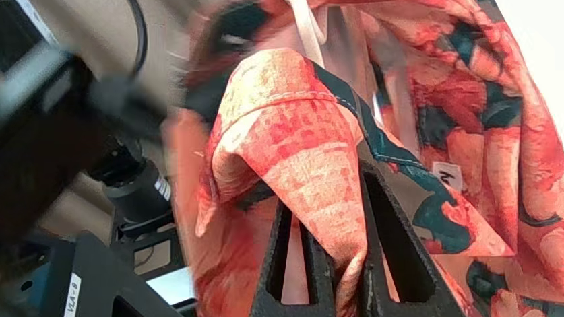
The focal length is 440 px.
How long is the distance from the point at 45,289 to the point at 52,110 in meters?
0.174

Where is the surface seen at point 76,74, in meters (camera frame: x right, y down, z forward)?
(-0.089, -0.036, 0.192)

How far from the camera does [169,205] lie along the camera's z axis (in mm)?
702

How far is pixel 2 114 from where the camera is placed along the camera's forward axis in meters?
0.172

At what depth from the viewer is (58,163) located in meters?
0.195

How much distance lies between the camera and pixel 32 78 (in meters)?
0.179

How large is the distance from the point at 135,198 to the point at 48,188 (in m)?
0.501

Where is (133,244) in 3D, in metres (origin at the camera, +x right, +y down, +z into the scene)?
(-0.239, 0.140, 0.696)

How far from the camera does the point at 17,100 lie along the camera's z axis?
0.175m

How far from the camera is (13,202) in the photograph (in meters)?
0.182

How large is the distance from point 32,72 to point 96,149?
0.044 m

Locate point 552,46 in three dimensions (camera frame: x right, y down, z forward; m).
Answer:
(0.326, -0.136, 0.512)

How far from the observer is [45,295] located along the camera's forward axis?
11.68 inches

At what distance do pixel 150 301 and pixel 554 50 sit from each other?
1.763 feet

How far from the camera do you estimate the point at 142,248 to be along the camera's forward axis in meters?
0.687

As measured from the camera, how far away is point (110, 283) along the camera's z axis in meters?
0.369
